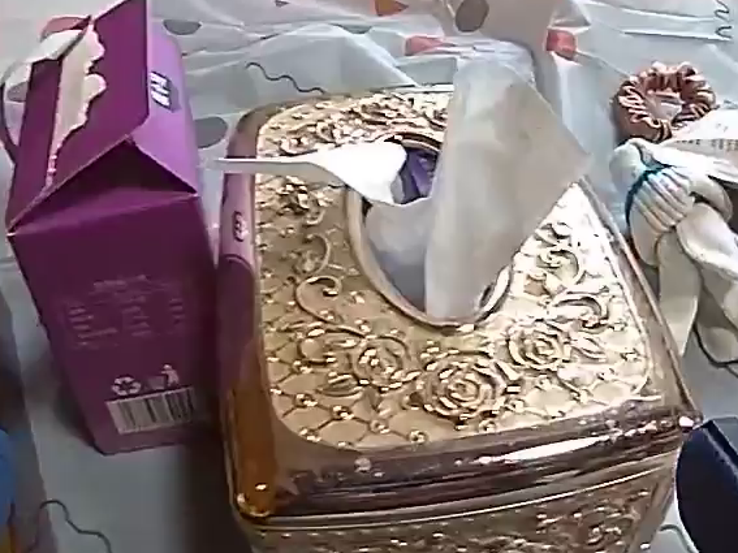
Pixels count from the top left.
If the robot turned its wrist camera as little as possible so that the purple carton located at <106, 211> ended up dead centre, would it turn left or right? Answer in JSON.
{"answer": "left"}
To push the purple carton located at <106, 211> aside, should the gripper travel along the right or left part of the frame? Answer in JSON.
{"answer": "left"}
